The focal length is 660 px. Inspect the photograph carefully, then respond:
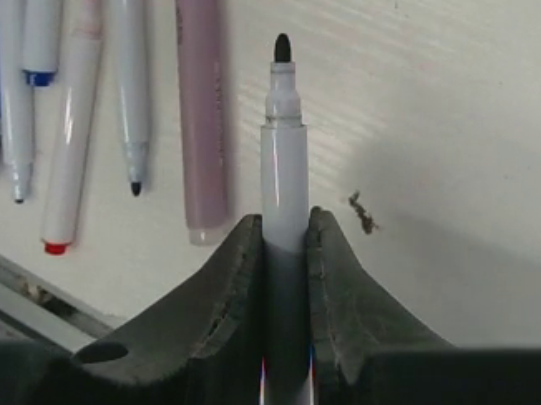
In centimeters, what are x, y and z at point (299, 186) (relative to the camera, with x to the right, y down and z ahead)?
(0.6, -0.3, 12.7)

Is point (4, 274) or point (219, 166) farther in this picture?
point (4, 274)

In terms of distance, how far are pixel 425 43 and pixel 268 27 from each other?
43 mm

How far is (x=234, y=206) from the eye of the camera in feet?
0.631

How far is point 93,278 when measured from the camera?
0.221 metres

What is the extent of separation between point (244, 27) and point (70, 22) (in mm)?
59

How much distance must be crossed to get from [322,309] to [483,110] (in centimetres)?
8.8

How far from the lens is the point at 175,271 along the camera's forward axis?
0.207m

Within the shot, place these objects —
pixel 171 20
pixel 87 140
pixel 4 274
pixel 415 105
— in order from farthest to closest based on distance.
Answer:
pixel 4 274, pixel 87 140, pixel 171 20, pixel 415 105

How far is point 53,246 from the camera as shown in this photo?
216 millimetres

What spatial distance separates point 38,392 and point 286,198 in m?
0.093

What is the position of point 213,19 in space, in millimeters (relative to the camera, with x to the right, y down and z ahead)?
(-16, -50, 178)

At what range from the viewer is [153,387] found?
0.154ft

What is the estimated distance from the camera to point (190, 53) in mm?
179

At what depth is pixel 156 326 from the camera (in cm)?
8.7

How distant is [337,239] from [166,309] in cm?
4.0

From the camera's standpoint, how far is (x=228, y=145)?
189 millimetres

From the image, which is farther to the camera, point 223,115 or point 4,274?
point 4,274

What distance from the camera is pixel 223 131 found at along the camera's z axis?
188 mm

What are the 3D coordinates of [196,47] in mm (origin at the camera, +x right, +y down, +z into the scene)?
(-20, -43, 178)

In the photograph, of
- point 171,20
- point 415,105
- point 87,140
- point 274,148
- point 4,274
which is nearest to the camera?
point 274,148

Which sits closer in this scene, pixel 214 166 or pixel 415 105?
pixel 415 105
